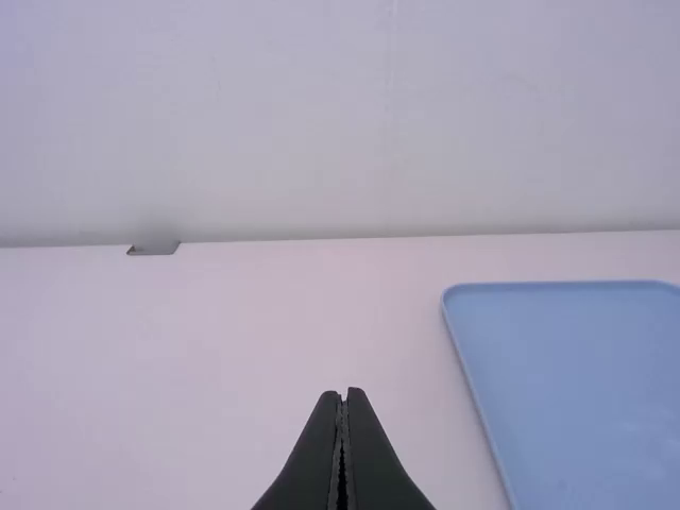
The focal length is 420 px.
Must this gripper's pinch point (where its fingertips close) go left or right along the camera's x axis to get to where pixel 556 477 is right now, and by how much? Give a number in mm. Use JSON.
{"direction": "right", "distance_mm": 144}

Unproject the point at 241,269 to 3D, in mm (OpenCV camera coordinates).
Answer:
(-123, 12, 515)

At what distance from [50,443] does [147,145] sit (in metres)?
0.36

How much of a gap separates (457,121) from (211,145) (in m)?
0.32

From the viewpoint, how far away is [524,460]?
0.947 ft

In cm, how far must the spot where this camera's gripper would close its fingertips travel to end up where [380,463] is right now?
3.4

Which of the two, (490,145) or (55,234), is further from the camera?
(55,234)

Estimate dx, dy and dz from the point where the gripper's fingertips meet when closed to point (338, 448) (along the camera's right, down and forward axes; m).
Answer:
(-0.001, -0.003, -0.025)

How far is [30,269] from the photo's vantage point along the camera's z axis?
1.714ft

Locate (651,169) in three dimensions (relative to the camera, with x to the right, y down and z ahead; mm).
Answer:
(422, -123, 560)

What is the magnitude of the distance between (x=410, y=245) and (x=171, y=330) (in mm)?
312

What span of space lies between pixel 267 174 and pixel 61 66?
267 millimetres

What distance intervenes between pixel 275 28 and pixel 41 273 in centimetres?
41.1

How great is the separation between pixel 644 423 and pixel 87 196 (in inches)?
26.18

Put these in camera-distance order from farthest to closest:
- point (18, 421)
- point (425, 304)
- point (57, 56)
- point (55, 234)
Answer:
point (55, 234), point (57, 56), point (425, 304), point (18, 421)

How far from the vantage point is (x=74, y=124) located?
519mm

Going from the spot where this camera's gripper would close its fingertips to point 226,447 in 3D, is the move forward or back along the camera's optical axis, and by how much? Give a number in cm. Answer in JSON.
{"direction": "forward", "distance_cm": 21.0}

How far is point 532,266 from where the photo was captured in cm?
50.8

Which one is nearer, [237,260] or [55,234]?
[237,260]

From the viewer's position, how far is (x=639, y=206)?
0.59 metres

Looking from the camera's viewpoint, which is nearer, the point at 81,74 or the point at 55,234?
the point at 81,74

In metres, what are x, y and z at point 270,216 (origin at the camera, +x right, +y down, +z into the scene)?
(-0.100, -0.062, 0.588)

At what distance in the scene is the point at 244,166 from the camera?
551mm

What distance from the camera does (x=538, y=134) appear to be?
53.4cm

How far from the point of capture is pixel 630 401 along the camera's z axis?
331 millimetres

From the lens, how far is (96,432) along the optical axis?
316 millimetres

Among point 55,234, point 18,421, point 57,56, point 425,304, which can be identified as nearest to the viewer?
point 18,421
